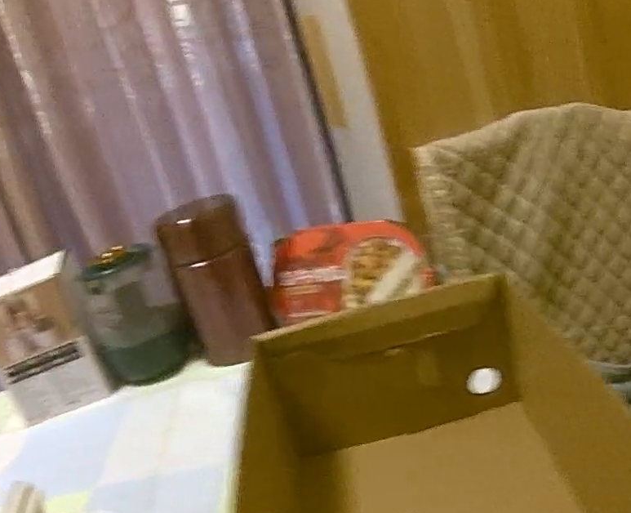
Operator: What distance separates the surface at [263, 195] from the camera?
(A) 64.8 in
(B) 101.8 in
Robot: A
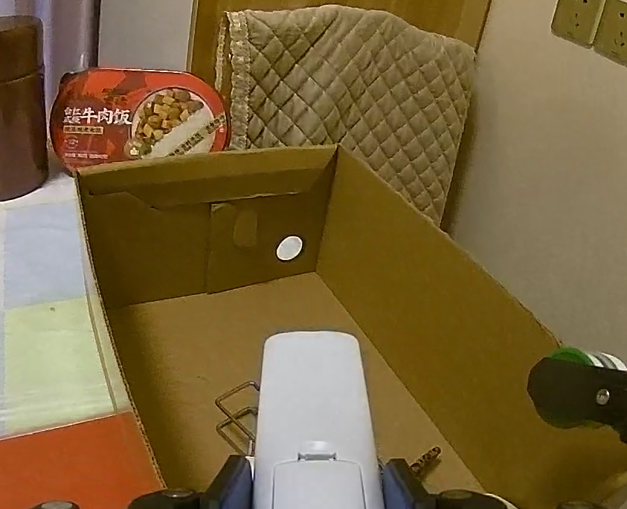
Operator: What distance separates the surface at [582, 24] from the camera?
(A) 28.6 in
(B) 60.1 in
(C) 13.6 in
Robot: A
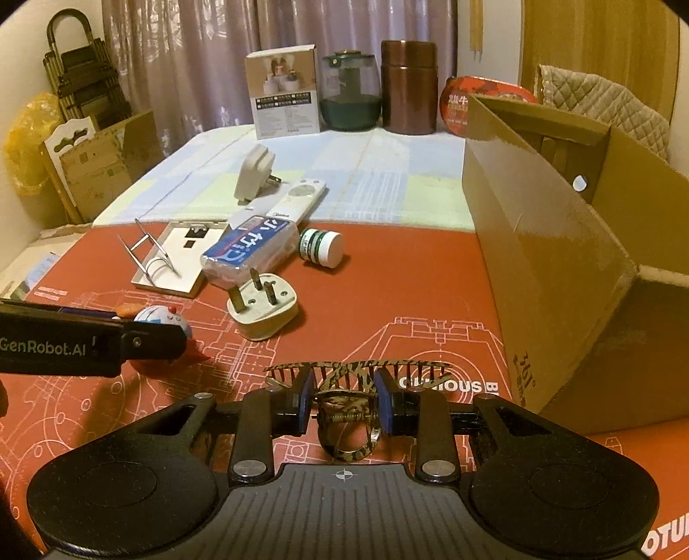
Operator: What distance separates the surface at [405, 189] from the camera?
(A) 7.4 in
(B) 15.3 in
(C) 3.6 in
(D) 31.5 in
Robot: B
